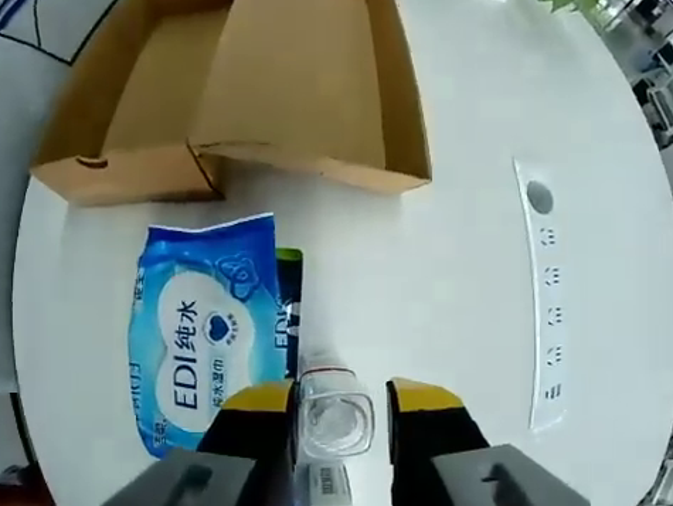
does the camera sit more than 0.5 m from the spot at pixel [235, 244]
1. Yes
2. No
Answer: 2
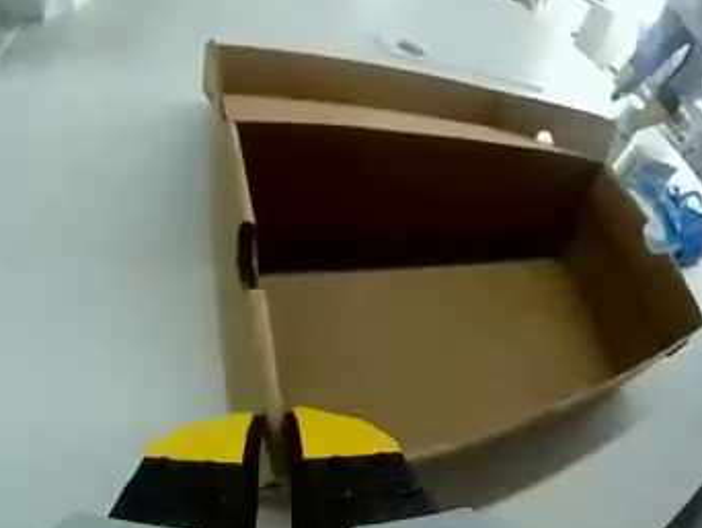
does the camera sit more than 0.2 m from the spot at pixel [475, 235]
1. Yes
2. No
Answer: 1
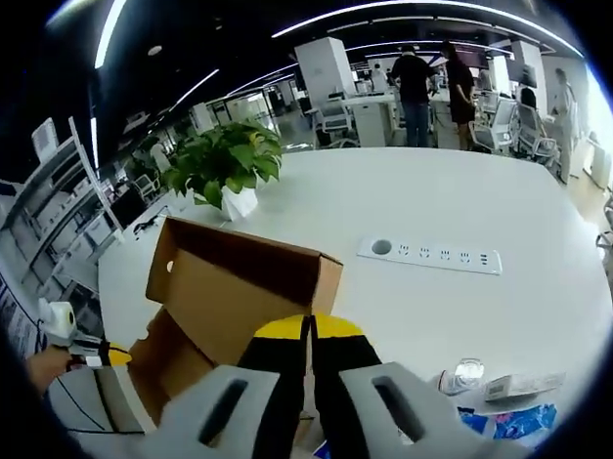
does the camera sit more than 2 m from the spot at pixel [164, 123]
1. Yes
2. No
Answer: 1
